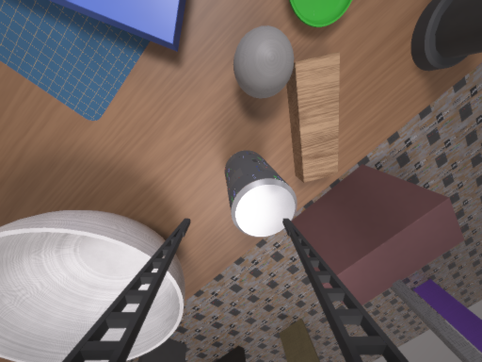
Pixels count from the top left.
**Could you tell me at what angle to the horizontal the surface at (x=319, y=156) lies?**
Approx. 0 deg.

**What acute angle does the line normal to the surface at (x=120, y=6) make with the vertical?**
Approx. 0 deg.

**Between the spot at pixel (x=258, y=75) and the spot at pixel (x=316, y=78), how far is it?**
Approx. 3.3 inches.

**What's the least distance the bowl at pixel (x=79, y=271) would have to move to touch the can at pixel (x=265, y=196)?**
Approx. 4.1 inches.

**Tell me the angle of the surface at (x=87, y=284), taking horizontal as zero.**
Approx. 30 deg.

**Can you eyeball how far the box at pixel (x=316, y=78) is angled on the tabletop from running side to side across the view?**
Approx. 78 deg.

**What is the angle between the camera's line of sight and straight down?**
Approx. 24 deg.

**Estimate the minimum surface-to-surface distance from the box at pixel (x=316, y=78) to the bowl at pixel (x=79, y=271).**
Approx. 8.4 inches.

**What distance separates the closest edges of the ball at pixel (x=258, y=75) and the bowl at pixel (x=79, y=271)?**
Approx. 8.2 inches.

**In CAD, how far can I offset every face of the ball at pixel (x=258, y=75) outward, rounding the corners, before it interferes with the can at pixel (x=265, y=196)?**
Approx. 2.7 inches.

